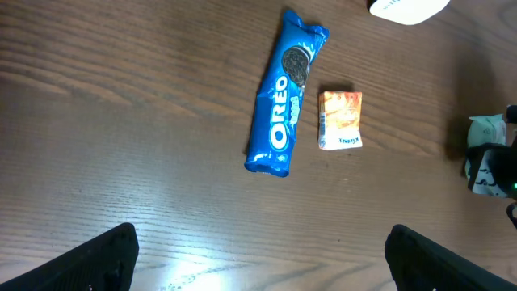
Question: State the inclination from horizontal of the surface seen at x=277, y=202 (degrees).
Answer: 0°.

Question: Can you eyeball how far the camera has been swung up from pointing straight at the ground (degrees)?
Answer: 17°.

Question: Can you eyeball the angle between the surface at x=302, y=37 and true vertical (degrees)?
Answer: 70°.

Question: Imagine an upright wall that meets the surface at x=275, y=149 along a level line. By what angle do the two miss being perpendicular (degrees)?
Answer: 4°.

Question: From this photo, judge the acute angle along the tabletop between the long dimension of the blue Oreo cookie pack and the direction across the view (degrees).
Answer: 73°.

